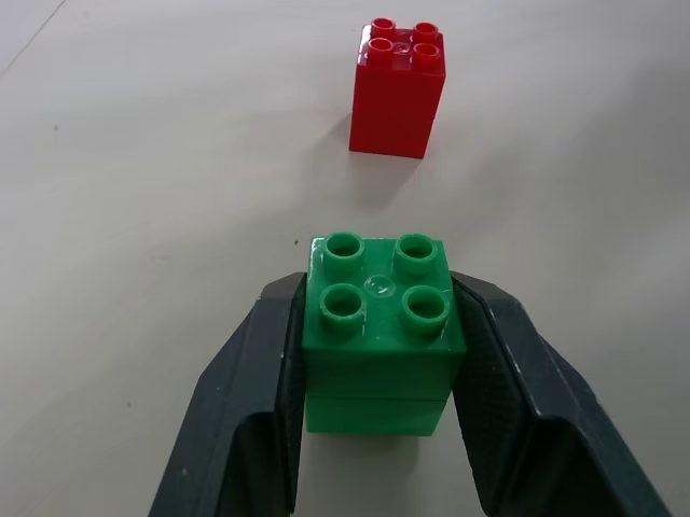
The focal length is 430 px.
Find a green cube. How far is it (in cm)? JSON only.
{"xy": [380, 329], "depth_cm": 8.1}
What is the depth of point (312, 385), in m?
0.09
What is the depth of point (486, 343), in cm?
7.2
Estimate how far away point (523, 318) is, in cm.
7.3
